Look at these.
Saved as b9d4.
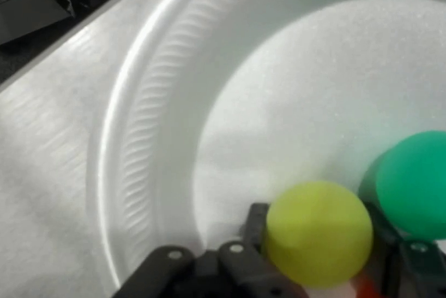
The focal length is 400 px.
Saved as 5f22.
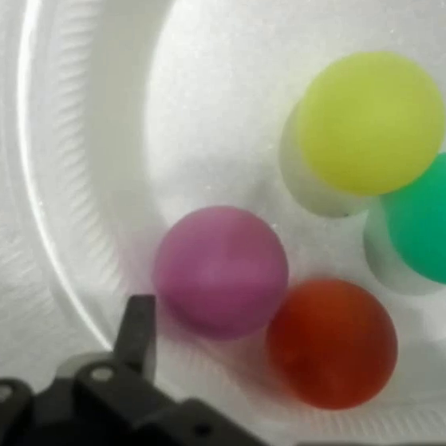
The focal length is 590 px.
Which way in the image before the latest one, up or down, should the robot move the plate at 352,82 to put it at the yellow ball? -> Down
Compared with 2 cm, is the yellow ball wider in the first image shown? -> Yes
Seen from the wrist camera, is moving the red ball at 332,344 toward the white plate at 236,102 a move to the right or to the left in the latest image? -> Left
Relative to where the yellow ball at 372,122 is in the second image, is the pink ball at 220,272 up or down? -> Down
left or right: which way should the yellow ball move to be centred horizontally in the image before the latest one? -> Left
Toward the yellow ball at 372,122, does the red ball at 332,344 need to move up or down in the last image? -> Up
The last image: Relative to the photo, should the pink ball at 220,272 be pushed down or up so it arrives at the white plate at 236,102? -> Up
